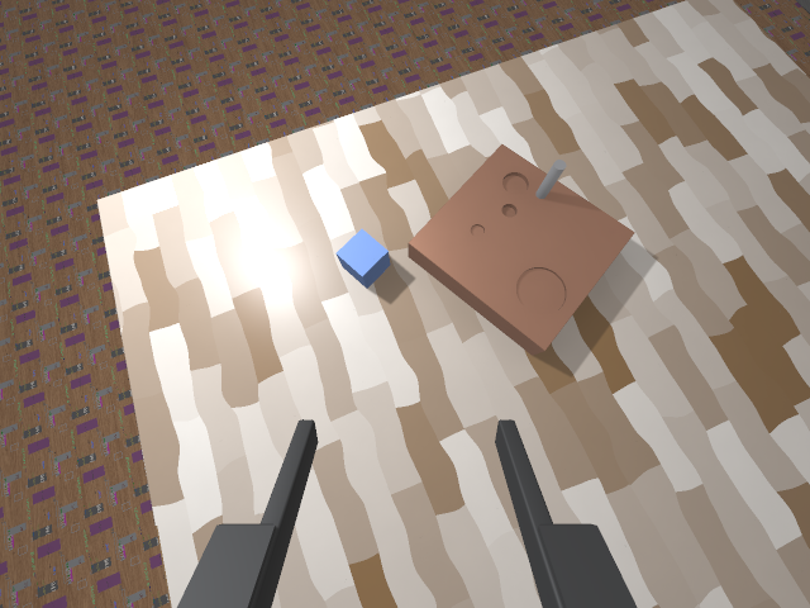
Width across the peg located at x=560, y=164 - 0.012 m
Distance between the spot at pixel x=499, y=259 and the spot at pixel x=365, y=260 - 0.142 m
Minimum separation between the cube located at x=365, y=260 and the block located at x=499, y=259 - 0.023 m
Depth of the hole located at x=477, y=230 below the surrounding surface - 0.003 m
